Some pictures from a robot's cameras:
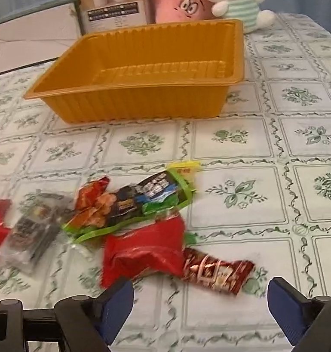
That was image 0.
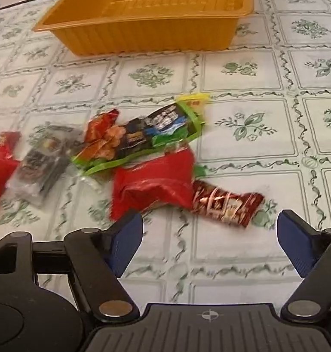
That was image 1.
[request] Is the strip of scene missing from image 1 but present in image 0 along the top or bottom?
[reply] top
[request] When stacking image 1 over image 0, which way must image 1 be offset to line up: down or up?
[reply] down
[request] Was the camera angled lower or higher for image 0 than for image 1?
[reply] higher
